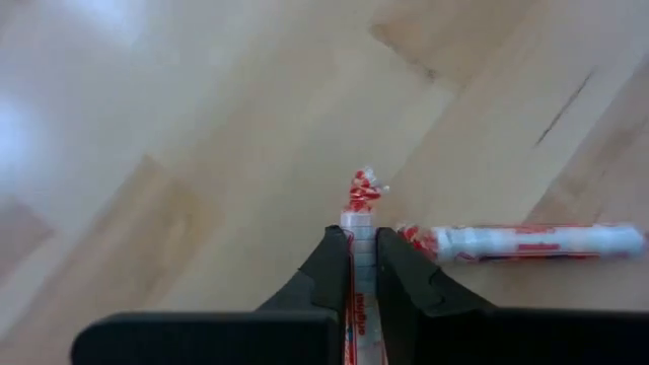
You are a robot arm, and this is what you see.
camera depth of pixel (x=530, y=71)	121 mm
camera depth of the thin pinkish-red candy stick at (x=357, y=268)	104 mm
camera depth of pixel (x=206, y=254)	126 mm
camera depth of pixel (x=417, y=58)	126 mm
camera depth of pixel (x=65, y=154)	136 mm
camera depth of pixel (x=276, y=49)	132 mm
